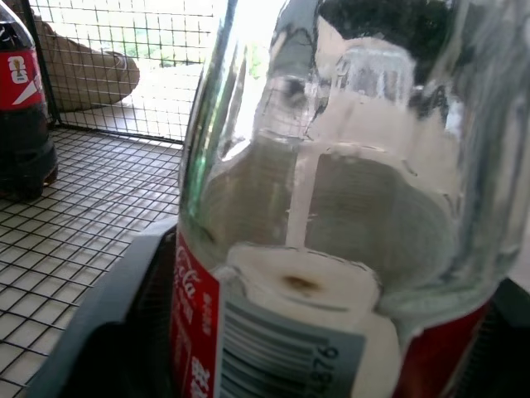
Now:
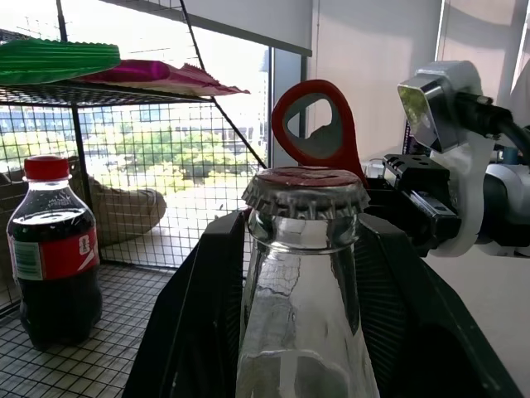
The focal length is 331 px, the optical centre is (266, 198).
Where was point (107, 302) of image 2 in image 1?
[66, 164]
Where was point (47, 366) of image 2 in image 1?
out of view
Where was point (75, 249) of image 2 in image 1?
[6, 75]
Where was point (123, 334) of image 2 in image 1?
[85, 195]
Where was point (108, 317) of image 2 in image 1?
[66, 179]
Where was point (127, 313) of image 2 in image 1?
[91, 175]
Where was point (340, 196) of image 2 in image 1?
moved
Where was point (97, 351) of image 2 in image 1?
[52, 209]
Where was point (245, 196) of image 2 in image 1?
moved
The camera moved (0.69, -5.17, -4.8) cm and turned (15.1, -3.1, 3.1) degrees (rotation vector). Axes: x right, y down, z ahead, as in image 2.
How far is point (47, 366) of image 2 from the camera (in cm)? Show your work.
Same point in image 1: out of view, so can't triangulate
Estimated depth ~ 24.9 cm
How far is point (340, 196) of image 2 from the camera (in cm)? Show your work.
Same point in image 1: it moved, so can't triangulate
Estimated depth ~ 7.6 cm
